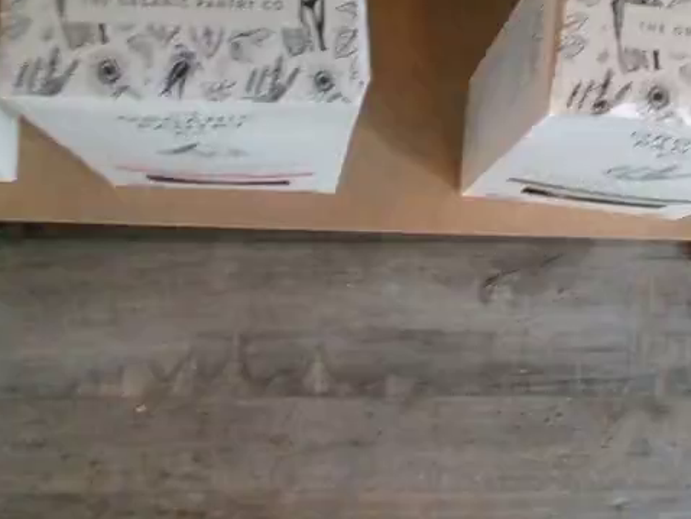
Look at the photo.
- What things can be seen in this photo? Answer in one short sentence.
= White boxes with dark printed drawings, a tan shelf and a grey wood-look floor are in view.
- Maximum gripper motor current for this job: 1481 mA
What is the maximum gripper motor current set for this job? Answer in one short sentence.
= The maximum gripper motor current is 1481 mA.
- Compute the depth of pixel (33, 3) in camera coordinates. Report lengths in metres. Number only.
= 0.288
- Is pixel (87, 22) located more distant from the camera compared to pixel (295, 260)?
= No.
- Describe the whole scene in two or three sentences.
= White boxes printed with dark plant-like drawings sit on a tan wooden surface along the top of the photo. Below it is a grey, wood-grained floor with nothing large on it. The picture is somewhat blurry.
- Please report the distance between the lens and the shelf board near (408, 208). Report lengths in metres. Number only.
= 0.475
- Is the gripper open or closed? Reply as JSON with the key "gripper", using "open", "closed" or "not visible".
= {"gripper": "not visible"}
